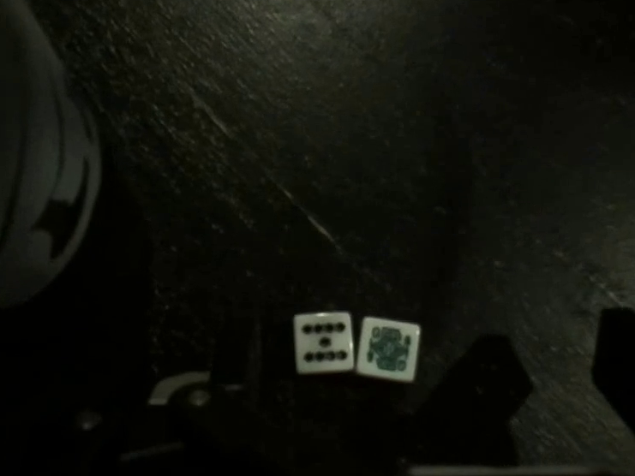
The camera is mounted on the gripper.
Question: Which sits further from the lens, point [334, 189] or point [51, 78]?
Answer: point [334, 189]

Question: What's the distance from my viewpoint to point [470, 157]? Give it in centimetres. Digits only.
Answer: 19.7

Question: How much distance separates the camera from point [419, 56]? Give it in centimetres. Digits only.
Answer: 20.5

